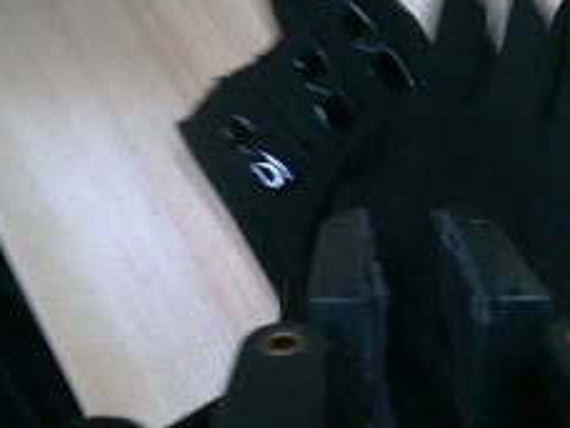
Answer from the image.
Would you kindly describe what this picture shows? A blurry close-up shows dark gripper jaws over a black, fabric-like item with shiny dark and silvery marks, lying on a light wooden surface.
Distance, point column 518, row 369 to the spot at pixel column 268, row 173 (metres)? 0.124 m
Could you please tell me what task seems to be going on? Possibly handling a black fabric item
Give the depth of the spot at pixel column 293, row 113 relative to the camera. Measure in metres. 0.189 m
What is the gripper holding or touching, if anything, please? Nothing clearly held; jaws look open
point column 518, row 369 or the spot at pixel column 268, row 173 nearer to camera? Point column 518, row 369
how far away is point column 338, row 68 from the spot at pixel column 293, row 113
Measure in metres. 0.023 m
